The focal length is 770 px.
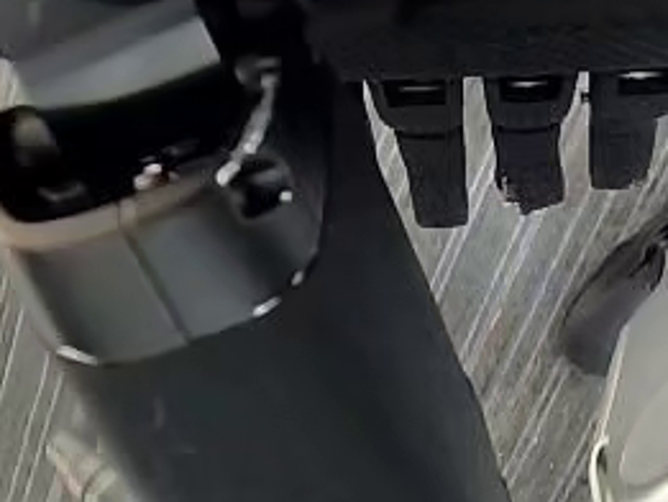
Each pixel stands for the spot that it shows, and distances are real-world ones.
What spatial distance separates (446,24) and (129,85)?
0.025 m

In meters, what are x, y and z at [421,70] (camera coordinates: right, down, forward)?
(0.008, -0.016, 0.070)

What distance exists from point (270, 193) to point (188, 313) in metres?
0.011

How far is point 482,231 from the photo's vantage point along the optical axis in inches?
22.38

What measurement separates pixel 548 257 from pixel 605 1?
1.699 feet

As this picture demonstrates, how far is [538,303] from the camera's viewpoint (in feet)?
1.849

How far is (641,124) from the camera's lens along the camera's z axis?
138 mm

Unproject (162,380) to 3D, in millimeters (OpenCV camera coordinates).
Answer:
(-14, 11, 64)

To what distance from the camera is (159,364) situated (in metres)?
0.063

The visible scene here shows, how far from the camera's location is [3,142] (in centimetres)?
6.5

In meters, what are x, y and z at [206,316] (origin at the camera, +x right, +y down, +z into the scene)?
(-0.010, 0.005, 0.062)

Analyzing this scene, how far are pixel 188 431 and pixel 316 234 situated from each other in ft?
0.066

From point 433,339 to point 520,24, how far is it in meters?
0.032

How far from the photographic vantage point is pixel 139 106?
0.199ft

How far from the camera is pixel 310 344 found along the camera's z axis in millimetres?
65

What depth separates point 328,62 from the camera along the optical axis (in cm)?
6.7

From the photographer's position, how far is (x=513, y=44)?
6.7cm
